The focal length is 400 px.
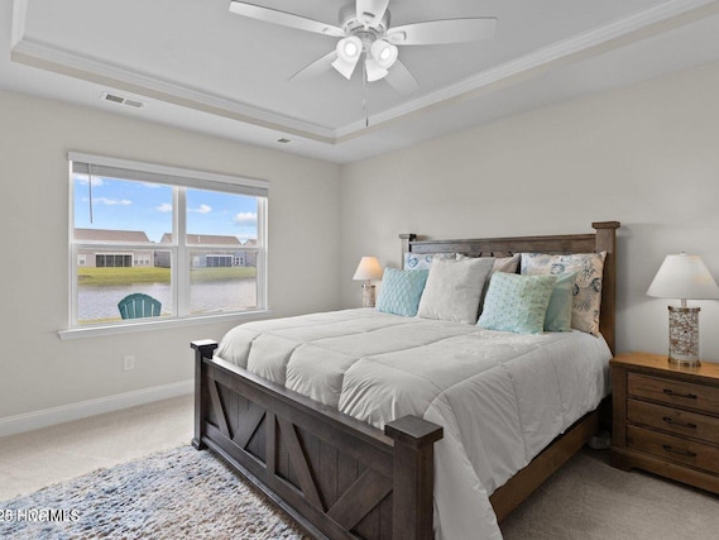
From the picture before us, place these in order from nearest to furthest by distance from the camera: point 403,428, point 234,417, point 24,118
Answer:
point 403,428 < point 234,417 < point 24,118

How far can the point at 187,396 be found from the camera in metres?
3.86

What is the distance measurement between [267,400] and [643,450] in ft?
7.19

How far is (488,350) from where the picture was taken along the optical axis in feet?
6.73

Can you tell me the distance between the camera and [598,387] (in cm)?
249

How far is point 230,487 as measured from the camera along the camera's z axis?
228 cm

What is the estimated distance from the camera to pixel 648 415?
7.59ft

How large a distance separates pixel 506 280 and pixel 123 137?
131 inches

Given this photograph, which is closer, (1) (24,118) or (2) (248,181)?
(1) (24,118)

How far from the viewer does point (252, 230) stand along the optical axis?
4487 millimetres

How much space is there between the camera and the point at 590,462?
252cm

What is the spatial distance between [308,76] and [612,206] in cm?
228

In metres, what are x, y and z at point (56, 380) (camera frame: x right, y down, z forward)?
(-2.36, 0.86, 3.22)

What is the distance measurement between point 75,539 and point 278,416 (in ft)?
3.39

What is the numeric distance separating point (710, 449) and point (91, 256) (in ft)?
14.6

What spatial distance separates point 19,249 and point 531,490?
12.2 ft

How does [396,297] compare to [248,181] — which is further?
[248,181]

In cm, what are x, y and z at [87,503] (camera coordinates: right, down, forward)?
(-141, 122, 214)

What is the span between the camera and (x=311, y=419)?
183cm

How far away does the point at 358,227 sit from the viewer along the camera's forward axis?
4991mm

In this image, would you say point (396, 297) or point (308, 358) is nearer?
point (308, 358)

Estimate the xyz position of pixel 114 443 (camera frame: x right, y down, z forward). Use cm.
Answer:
(-170, 120, 285)

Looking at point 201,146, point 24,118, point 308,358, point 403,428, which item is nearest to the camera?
point 403,428
